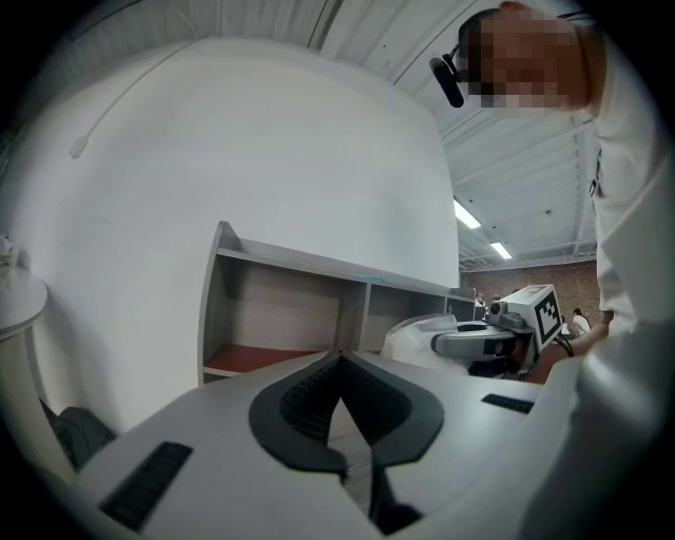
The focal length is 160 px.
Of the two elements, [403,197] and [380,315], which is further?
[403,197]

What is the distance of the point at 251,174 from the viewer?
0.392 metres

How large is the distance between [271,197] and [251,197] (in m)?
0.056

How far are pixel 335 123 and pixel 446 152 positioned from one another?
1.685 metres

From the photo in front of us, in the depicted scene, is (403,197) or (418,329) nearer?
(418,329)

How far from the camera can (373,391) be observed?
6.9 centimetres

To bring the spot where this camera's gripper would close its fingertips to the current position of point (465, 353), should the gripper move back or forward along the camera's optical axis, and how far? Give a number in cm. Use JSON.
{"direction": "forward", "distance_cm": 3.4}

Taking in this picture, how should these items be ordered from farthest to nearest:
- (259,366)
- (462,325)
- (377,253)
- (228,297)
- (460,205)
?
(460,205)
(377,253)
(228,297)
(259,366)
(462,325)

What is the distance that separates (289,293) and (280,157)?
0.423 meters

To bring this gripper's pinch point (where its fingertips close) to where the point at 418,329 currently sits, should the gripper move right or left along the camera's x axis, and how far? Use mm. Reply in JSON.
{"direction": "right", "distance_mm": 96}

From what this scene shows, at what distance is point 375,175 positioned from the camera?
563mm

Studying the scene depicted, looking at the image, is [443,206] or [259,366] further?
[443,206]

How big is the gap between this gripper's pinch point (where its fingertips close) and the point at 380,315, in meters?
0.431

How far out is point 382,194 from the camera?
565 mm

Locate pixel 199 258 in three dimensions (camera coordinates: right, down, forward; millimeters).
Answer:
(-345, -27, 329)

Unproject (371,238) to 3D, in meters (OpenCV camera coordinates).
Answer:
(0.117, -0.104, 0.525)

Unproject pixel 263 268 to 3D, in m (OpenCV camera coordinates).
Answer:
(-0.188, -0.003, 0.385)

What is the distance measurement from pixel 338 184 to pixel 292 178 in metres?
0.150

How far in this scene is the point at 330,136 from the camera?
0.505 meters

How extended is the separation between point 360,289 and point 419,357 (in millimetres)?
213

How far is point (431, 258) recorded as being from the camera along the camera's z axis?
2.120 ft

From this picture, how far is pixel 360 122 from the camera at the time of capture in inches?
22.59

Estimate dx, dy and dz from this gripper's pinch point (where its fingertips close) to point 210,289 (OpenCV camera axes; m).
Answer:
(-0.228, -0.019, 0.124)

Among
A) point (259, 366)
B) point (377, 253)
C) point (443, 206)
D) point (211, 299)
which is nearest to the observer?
point (211, 299)

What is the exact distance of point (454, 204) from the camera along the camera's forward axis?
2.613 ft

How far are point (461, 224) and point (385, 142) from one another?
3032 mm

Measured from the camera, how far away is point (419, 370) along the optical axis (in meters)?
0.071
